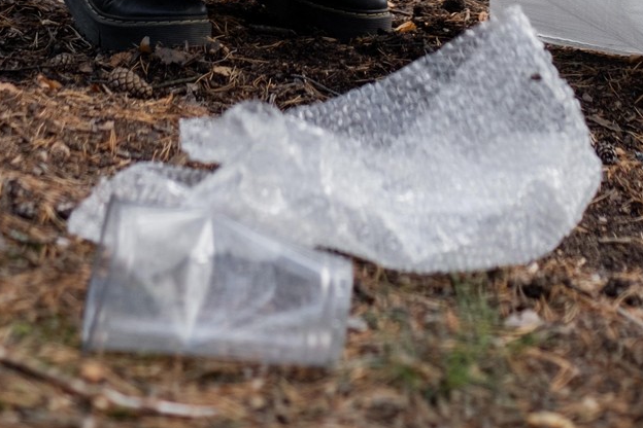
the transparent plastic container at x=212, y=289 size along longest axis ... 11.7 centimetres
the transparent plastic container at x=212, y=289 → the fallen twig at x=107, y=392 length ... 7.9 centimetres
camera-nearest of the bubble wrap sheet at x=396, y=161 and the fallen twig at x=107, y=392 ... the fallen twig
